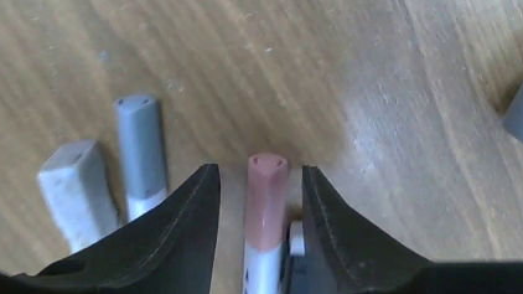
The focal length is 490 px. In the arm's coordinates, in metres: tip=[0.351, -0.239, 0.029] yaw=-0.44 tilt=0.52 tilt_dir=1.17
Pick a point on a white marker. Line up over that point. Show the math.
White marker: at (268, 170)
Where the gripper would land: (260, 176)
Offset right in the picture ~ 0.003 m
Offset up in the picture ~ 0.003 m
Picture right, in the arm's axes = (cos(yaw), sin(yaw)) = (cos(-0.44), sin(-0.44)) = (0.905, -0.426)
Picture up, in the arm's axes = (-sin(yaw), cos(yaw)) = (0.426, 0.905)
Move = offset right * picture right + offset up * picture up = 0.003 * (0.905, -0.426) + 0.003 * (0.426, 0.905) = (0.004, 0.001) m
New position = tip + move = (0.351, -0.239) + (0.004, 0.001) = (0.355, -0.238) m
Length of the move = sqrt(0.004**2 + 0.001**2) = 0.004 m
Lined up to begin with (within 0.02 m)? 0.004 < 0.02, so yes
